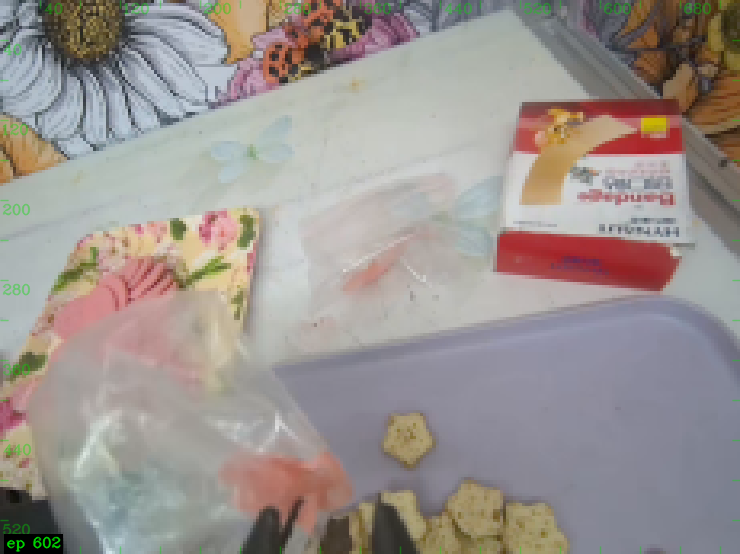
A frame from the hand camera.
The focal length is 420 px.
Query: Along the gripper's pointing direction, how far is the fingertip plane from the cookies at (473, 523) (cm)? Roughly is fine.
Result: 8 centimeters
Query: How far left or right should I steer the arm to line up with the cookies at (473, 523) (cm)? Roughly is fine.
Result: 7 centimeters to the right
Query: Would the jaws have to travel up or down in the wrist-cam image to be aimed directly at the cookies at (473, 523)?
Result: Down
